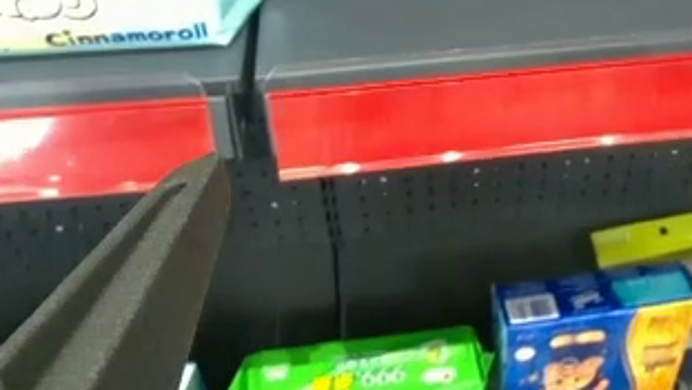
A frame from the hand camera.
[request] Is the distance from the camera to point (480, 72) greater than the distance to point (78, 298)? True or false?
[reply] true
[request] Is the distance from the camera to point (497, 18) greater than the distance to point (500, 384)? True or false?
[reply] false
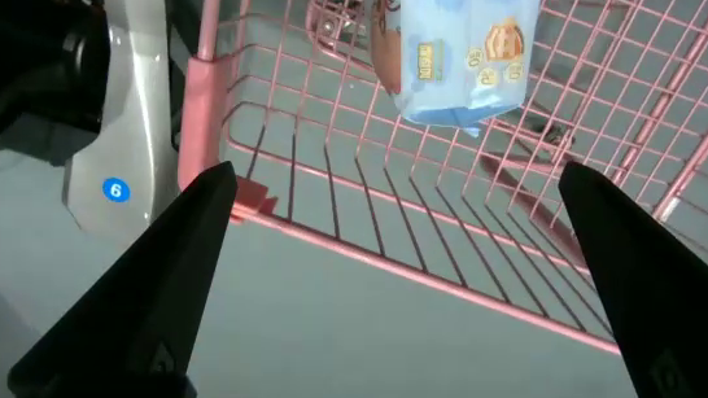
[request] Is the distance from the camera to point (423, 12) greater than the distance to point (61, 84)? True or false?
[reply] false
